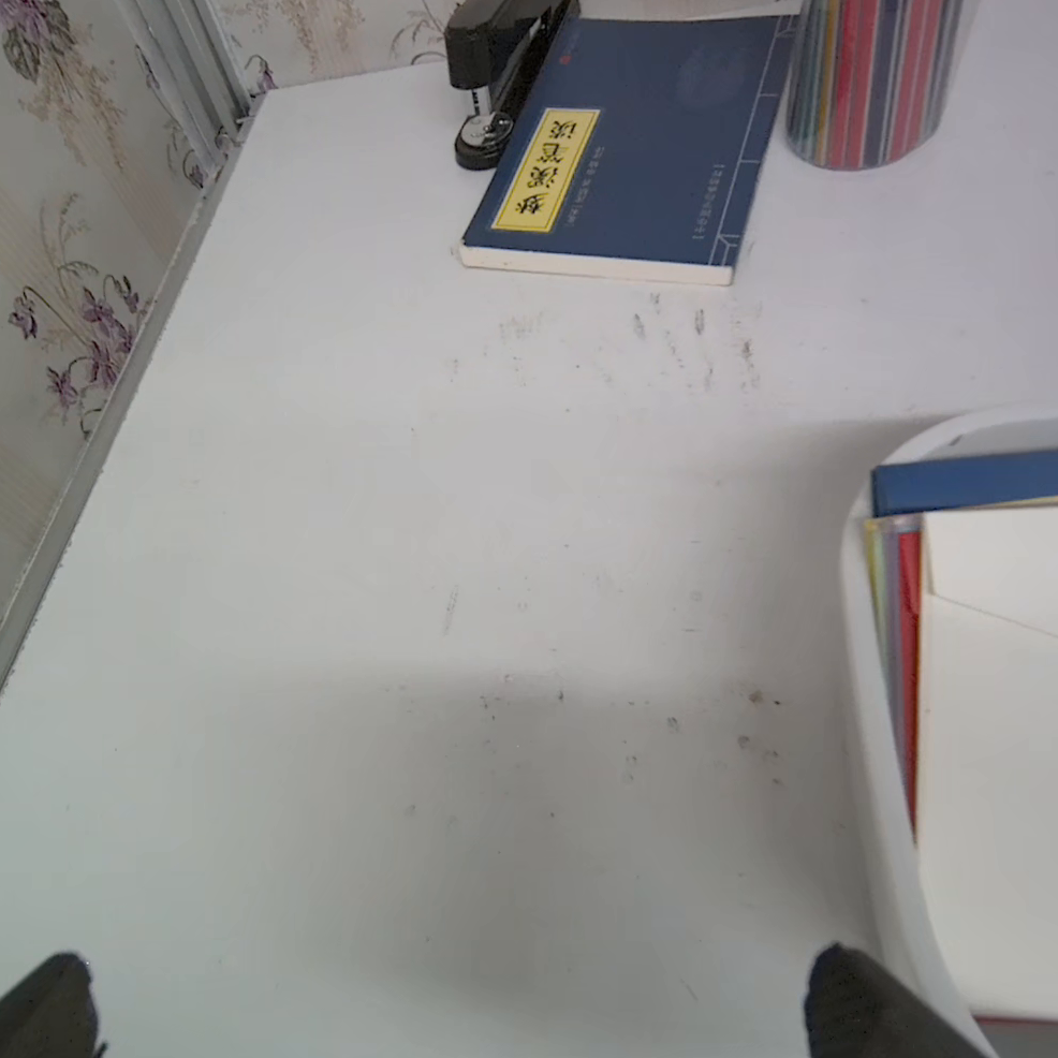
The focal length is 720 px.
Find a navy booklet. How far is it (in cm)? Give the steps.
Location: (626, 178)
Edge pixels: (514, 131), (765, 152)
Apparent size = √((765 − 514)² + (152 − 131)²) = 252 px
Physical size ≈ 12.7 cm
Distance = focal length × physical size / apparent size = 720 × 12.7 / 252 = 36.3 cm
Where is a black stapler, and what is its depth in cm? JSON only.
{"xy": [504, 21], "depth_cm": 36.0}
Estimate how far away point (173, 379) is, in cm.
36.8
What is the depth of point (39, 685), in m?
0.29
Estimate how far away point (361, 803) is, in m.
0.24
